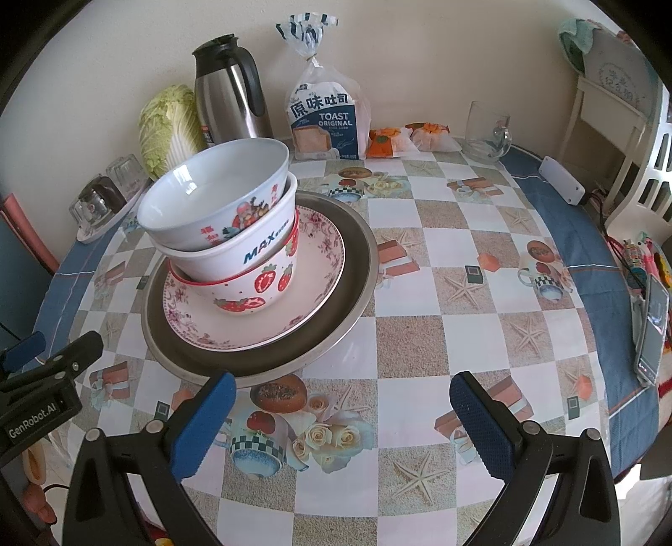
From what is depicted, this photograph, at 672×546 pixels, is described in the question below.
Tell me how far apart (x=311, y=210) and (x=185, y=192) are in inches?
5.22

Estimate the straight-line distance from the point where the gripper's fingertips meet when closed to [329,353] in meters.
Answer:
0.105

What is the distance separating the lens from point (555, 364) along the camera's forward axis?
0.650ft

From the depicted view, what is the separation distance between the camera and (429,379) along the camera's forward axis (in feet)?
0.694

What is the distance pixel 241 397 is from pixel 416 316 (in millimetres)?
185

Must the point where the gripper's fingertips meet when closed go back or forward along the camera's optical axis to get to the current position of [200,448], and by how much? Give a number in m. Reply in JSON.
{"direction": "back", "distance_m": 0.064}

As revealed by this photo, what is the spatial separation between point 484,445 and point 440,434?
138 millimetres

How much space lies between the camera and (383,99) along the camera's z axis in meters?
0.425

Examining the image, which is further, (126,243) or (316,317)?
(126,243)

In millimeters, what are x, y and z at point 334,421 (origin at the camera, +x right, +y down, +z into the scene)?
(-5, 105, 199)

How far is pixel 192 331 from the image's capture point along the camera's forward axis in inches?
7.61

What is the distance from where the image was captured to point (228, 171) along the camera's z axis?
0.183 m

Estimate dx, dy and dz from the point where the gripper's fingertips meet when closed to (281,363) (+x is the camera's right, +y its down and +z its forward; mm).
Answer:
(-40, 8, 36)

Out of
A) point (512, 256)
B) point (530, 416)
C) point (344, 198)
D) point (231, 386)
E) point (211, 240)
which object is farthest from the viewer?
point (344, 198)

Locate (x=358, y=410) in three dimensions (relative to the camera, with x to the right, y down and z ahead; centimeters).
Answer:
(1.6, 9.7, 20.3)

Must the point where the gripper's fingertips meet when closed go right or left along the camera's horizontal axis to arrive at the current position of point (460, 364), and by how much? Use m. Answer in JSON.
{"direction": "right", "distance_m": 0.110}

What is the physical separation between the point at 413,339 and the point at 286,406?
13.1cm

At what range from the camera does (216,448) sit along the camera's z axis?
18.6 cm

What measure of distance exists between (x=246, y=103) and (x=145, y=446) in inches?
18.52

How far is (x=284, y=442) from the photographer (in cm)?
19.0

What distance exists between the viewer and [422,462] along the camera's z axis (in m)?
0.172

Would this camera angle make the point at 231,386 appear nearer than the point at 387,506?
Yes

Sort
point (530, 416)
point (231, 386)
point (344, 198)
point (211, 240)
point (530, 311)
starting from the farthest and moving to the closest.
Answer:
point (344, 198) → point (530, 311) → point (530, 416) → point (211, 240) → point (231, 386)

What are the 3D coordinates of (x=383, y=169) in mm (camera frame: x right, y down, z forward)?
(71, -209, 387)

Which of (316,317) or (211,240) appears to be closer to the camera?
(211,240)

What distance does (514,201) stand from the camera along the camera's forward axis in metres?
0.334

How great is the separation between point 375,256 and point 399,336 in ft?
0.260
